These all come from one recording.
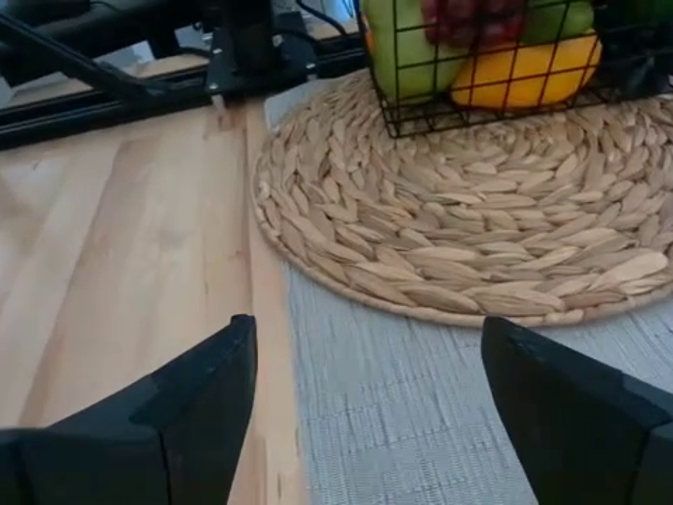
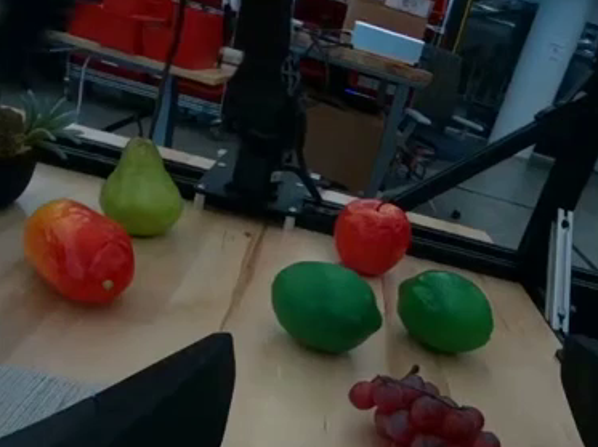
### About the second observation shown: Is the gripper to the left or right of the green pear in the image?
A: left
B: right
B

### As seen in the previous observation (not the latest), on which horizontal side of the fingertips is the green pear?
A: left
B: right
B

